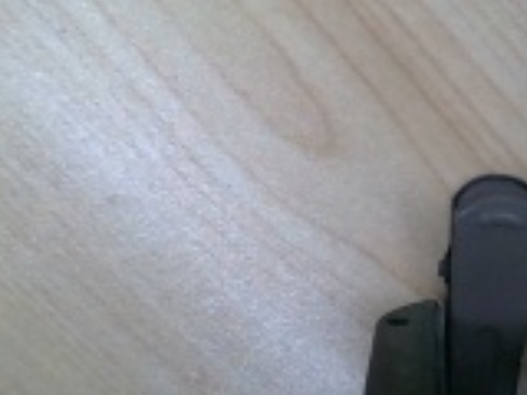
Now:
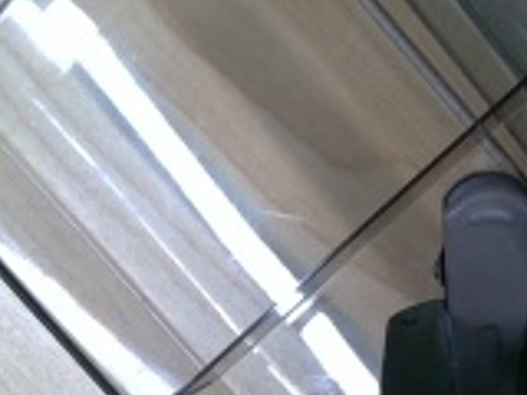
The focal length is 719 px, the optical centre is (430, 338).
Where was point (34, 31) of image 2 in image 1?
out of view
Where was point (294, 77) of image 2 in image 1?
out of view
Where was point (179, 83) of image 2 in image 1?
out of view
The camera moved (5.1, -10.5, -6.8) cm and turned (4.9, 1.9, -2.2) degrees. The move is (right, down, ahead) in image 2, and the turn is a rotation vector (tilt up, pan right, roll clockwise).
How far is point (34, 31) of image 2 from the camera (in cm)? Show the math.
In image 1: out of view, so can't triangulate
Estimated depth ≈ 15.6 cm
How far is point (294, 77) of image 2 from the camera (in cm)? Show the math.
In image 1: out of view, so can't triangulate
Estimated depth ≈ 15.5 cm
